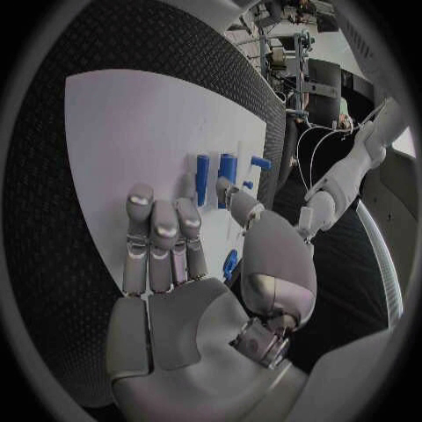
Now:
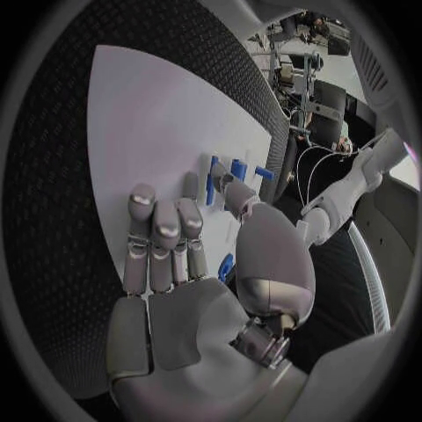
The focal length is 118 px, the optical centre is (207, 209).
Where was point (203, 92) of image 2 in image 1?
[186, 93]
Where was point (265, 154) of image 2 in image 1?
[261, 143]
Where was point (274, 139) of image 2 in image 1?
[271, 126]
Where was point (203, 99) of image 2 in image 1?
[187, 100]
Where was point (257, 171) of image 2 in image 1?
[253, 162]
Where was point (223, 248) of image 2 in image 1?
[225, 246]
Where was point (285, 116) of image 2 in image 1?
[280, 101]
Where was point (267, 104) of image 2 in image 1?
[259, 92]
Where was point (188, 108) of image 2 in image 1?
[172, 112]
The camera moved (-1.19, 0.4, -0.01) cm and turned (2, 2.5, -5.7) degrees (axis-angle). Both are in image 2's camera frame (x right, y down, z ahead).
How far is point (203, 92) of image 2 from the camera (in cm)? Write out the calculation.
Same point in image 1: (186, 93)
Lens distortion: too large to triangulate
Depth ≈ 10.0 cm
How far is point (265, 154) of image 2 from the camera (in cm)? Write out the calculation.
Same point in image 1: (261, 143)
Lens distortion: too large to triangulate
Depth ≈ 28.4 cm
